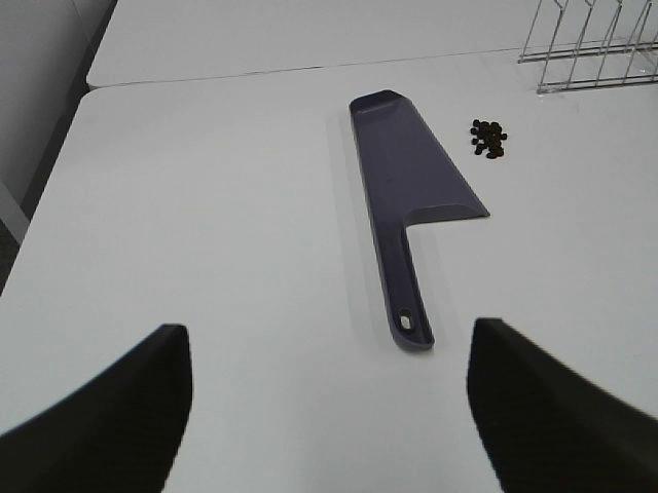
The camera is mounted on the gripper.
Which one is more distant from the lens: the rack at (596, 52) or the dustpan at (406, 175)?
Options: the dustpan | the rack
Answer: the rack
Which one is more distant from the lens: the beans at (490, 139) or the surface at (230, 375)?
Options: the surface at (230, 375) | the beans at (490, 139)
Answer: the beans at (490, 139)
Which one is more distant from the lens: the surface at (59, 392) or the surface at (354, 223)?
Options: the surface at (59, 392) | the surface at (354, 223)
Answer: the surface at (354, 223)
